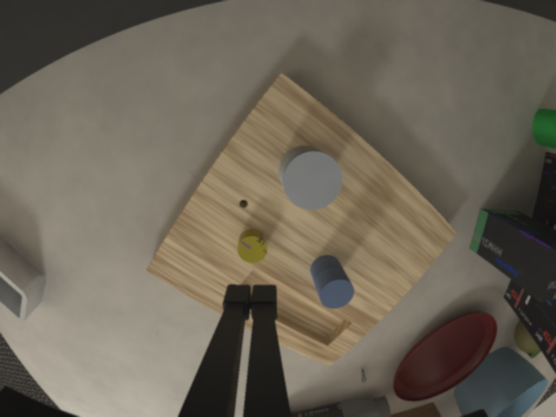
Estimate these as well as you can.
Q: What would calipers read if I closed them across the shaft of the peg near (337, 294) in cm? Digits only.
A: 2
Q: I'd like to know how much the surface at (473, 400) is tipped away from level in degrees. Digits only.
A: 85
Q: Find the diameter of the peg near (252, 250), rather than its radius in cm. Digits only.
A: 2
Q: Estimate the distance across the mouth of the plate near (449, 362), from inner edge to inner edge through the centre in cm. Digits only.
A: 15
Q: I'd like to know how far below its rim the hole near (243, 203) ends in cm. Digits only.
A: 1
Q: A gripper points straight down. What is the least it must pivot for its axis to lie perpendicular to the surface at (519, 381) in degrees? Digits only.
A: 88
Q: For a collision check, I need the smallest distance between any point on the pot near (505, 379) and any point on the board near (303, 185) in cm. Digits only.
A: 23
